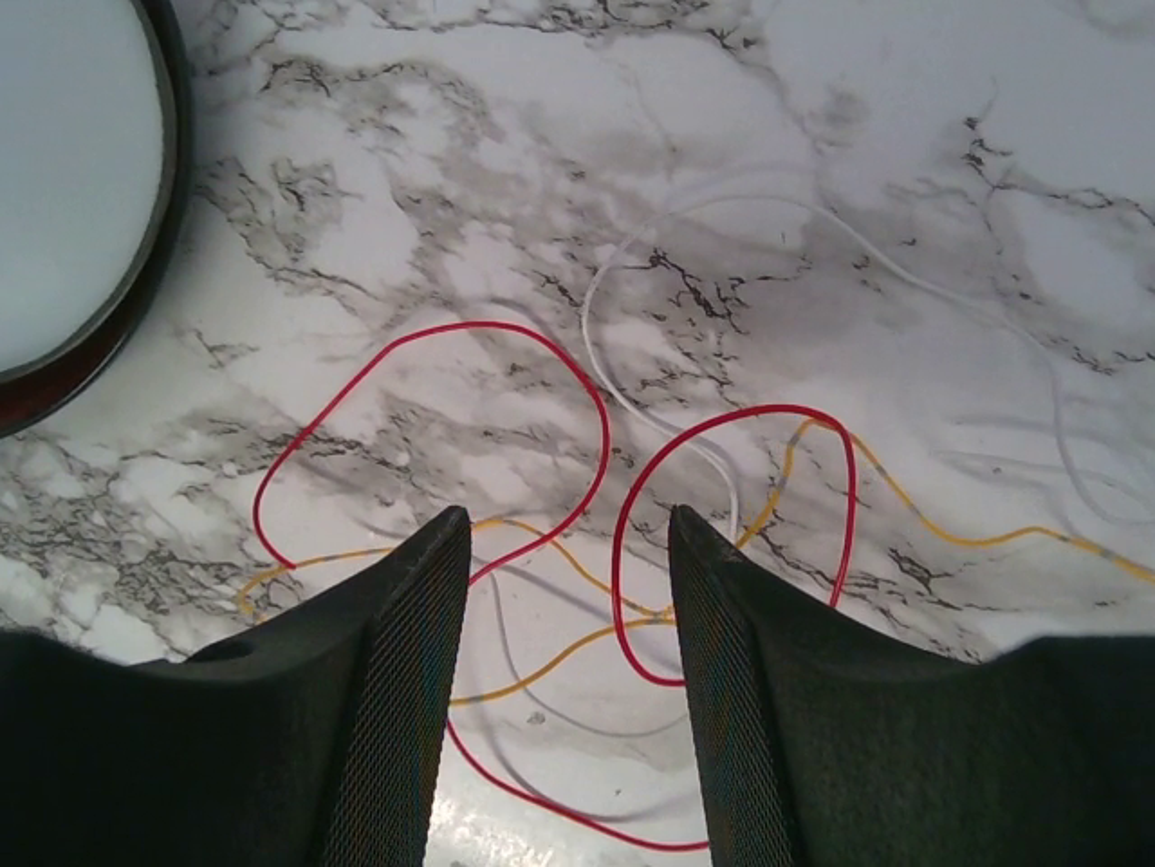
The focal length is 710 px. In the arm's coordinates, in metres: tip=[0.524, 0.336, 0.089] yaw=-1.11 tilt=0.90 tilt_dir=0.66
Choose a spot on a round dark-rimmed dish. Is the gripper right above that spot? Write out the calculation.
Round dark-rimmed dish: at (33, 389)
Going straight down, the gripper lands at: (621, 495)
Error right in the picture ≈ -0.191 m
Error up in the picture ≈ 0.036 m
Picture right, in the arm's axes = (cos(yaw), sin(yaw)) = (cos(-1.11), sin(-1.11)) = (0.445, -0.896)
Picture up, in the arm's axes = (-sin(yaw), cos(yaw)) = (0.896, 0.445)
Move = error right × picture right + error up × picture up = -0.191 × (0.445, -0.896) + 0.036 × (0.896, 0.445) = (-0.053, 0.187) m
Goal = tip + move = (0.524, 0.336) + (-0.053, 0.187) = (0.471, 0.523) m
Distance to move = √((-0.053)² + 0.187²) = 0.194 m
Lined up (within 0.02 m)? 0.194 ≥ 0.02, so no
